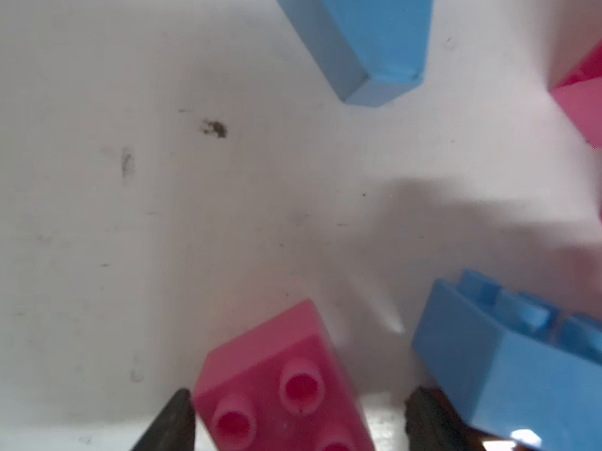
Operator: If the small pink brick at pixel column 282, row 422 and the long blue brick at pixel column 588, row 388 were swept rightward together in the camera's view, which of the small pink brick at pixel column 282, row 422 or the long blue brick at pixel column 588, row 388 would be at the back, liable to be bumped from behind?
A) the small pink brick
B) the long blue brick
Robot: A) the small pink brick
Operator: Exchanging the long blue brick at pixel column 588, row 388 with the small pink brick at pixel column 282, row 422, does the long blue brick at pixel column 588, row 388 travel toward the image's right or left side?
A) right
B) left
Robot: B) left
